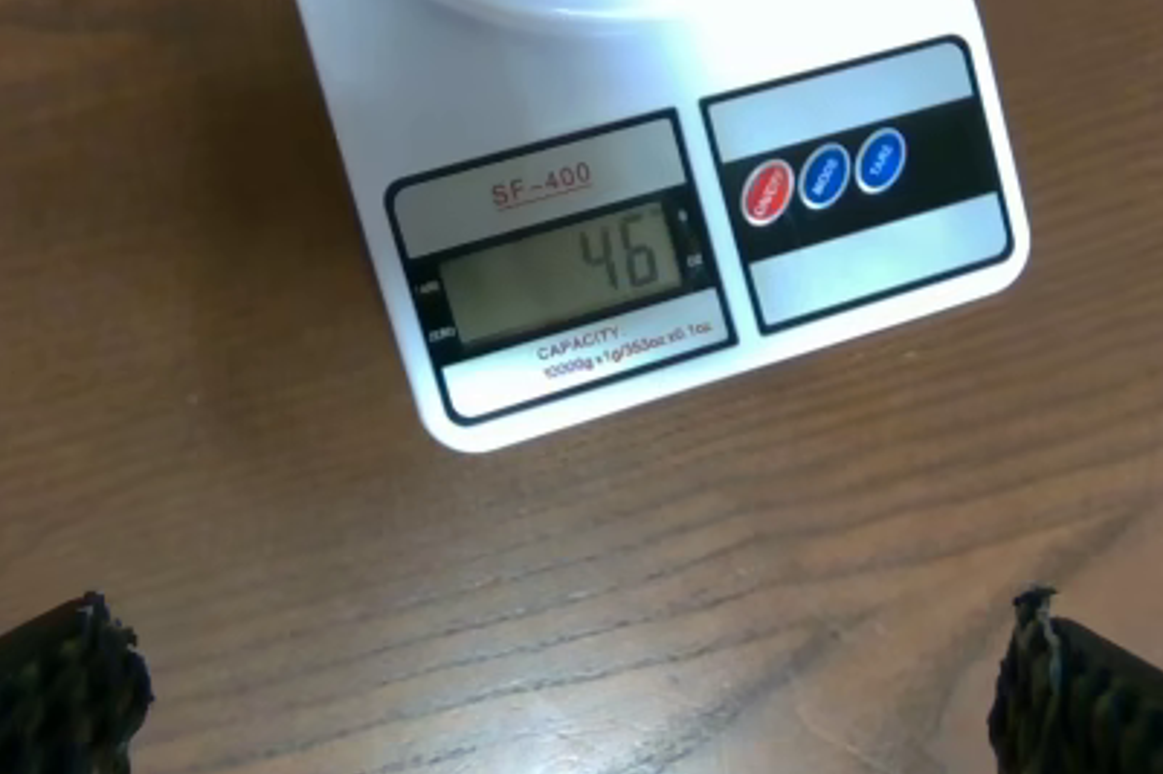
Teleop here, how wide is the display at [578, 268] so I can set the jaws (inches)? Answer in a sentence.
The real-world width of the display at [578, 268] is close to 0.8 inches.
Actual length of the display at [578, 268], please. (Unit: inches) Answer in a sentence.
At its longest, the display at [578, 268] measures roughly 2.0 inches.
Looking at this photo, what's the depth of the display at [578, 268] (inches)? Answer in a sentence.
Measured from the camera, the display at [578, 268] is 8.2 inches away.
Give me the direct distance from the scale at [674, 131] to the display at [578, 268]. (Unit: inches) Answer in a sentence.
The real-world distance between the scale at [674, 131] and the display at [578, 268] is approximately 1.5 inches.
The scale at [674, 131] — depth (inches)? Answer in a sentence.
The scale at [674, 131] is at a depth of 8.3 inches.
